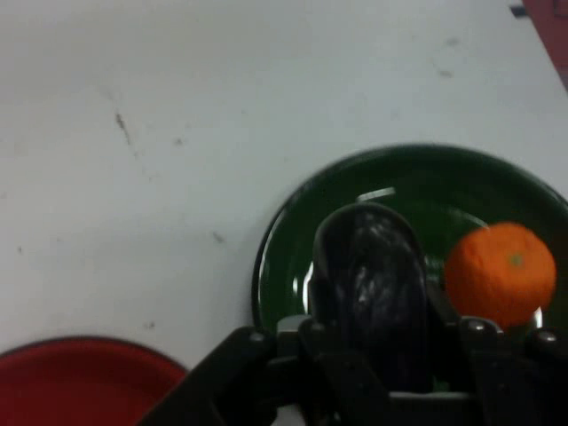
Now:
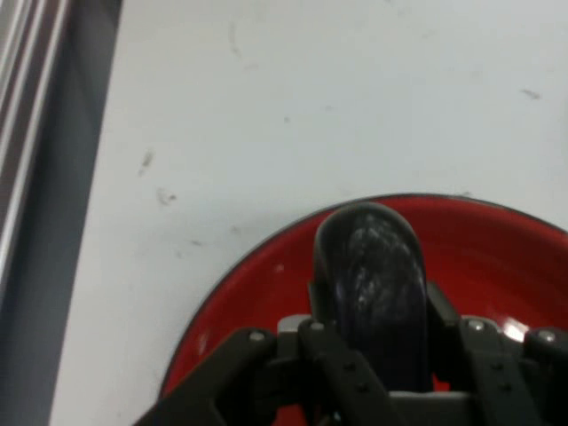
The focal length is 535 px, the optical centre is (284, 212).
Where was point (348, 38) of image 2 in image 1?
[83, 175]
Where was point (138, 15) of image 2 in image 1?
out of view
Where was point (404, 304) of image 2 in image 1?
moved
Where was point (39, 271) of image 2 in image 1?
out of view
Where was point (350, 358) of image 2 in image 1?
on the gripper
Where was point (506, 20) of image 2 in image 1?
[211, 169]
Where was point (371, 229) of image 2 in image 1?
moved
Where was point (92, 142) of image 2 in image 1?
out of view
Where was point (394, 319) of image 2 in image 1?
moved
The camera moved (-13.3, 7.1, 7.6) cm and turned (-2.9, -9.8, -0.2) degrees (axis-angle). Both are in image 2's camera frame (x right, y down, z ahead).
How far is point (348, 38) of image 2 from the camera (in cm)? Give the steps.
Same point in image 1: (83, 175)
Lens distortion: small
With the camera's turn undone = (83, 175) rotated by (2.9, 9.8, 0.2) degrees = (182, 149)
Shift in x = 182 - 348 = -166 px
Pixels from centre = 182 - 284 = -102 px
Depth = (focal length * move right - pixels from centre * move ahead) / shift = (535 * (-13.3) - (-102) * 7.6) / (-166) = (-7115.5 - (-775.2)) / (-166) = -6340.3 / (-166) = 38.2 cm
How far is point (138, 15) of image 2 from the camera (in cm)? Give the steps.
Same point in image 1: out of view, so can't triangulate
Depth ~ 45.3 cm
